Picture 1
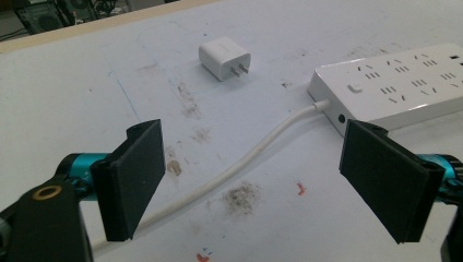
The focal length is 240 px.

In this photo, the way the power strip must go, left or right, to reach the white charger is left.
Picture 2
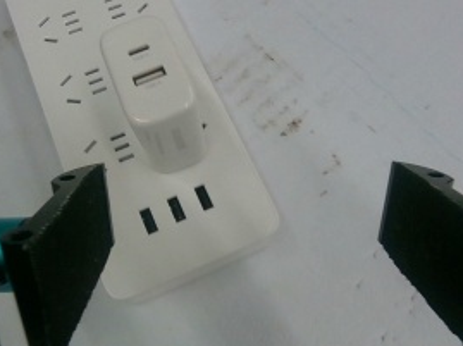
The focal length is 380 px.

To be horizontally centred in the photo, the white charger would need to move right.
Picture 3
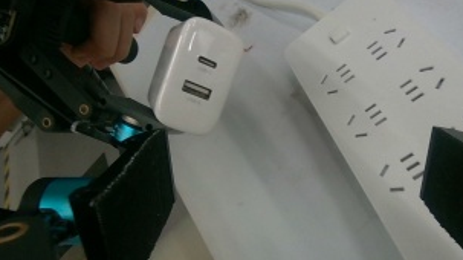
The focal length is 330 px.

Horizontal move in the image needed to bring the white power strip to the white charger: left.
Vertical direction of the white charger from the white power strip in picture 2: up
